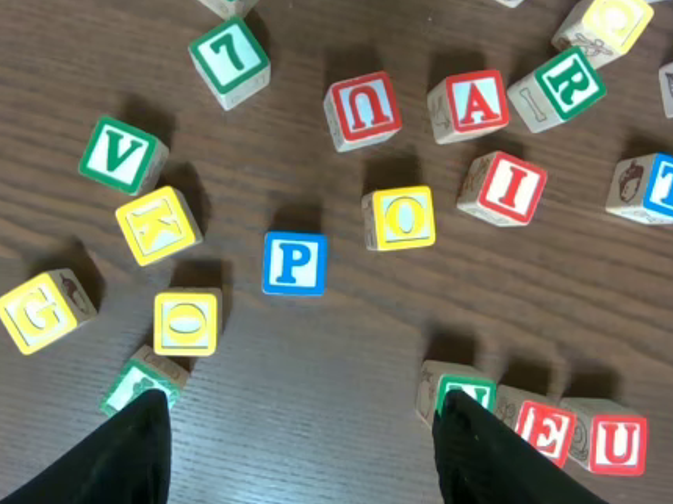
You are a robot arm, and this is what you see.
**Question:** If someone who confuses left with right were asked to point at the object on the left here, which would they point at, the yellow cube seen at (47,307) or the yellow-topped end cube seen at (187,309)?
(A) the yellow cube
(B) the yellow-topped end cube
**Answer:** (B)

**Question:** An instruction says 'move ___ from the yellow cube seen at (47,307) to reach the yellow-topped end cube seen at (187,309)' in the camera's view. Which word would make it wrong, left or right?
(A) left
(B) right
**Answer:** (A)

